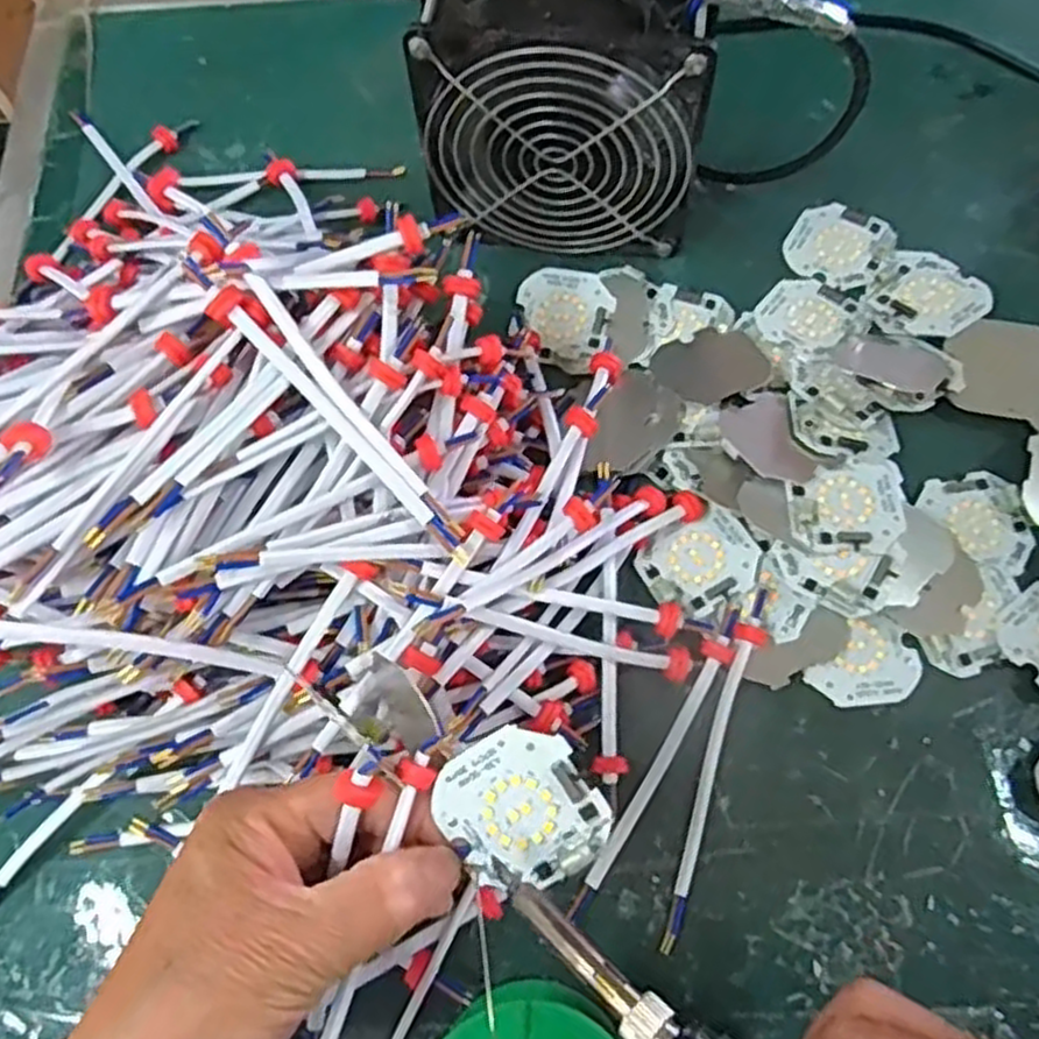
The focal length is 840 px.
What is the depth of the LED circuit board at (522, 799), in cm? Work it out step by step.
Edges: (475, 742), (564, 879)
True size ≈ 4.9 cm
Size in pixels = √((564 - 475)² + (879 - 742)²) = 163 px
Distance from the camera = focal length × true size / size in pixels = 840 × 4.9 / 163 = 25.3 cm
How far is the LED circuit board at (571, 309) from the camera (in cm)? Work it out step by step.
Edges: (514, 302), (616, 302)
True size ≈ 4.8 cm
Size in pixels = 616 - 514 = 102 px
Distance from the camera = focal length × true size / size in pixels = 840 × 4.8 / 102 = 39.5 cm
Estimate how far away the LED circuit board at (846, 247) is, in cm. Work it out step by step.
Edges: (789, 231), (885, 263)
True size ≈ 5.0 cm
Size in pixels = √((885 - 789)² + (263 - 231)²) = 101 px
Distance from the camera = focal length × true size / size in pixels = 840 × 5.0 / 101 = 41.6 cm
